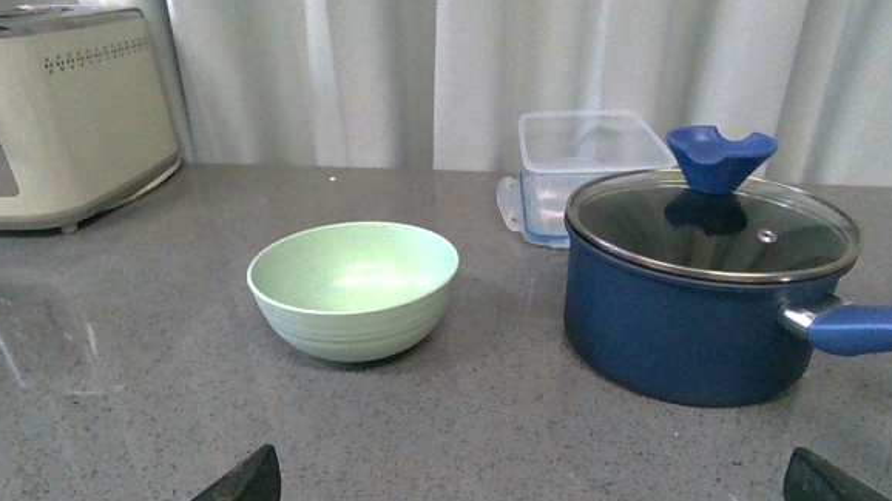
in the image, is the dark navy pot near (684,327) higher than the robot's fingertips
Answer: Yes.
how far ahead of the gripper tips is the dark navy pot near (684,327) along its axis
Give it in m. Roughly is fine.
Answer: 0.20 metres.
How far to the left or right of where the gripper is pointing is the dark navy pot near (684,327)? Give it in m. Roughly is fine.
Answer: Right 0.10 metres.
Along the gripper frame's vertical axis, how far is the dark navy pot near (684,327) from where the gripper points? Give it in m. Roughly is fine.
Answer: Down 0.09 metres.
